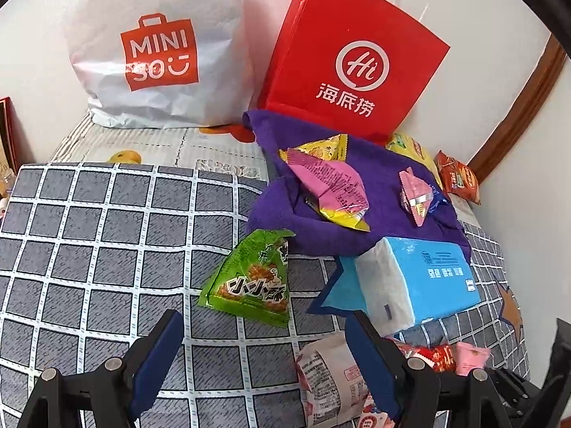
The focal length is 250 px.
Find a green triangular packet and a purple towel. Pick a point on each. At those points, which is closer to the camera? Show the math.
Green triangular packet: at (255, 280), depth ≈ 18.0 cm
Purple towel: at (382, 209), depth ≈ 31.8 cm
Comparison: 18.0 < 31.8
Answer: green triangular packet
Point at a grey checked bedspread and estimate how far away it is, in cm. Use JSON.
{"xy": [87, 250], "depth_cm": 17.4}
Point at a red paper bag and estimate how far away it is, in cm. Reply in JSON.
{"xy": [354, 64], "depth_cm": 26.4}
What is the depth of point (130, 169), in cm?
21.6
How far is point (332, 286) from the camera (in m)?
0.229
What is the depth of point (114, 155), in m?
0.241
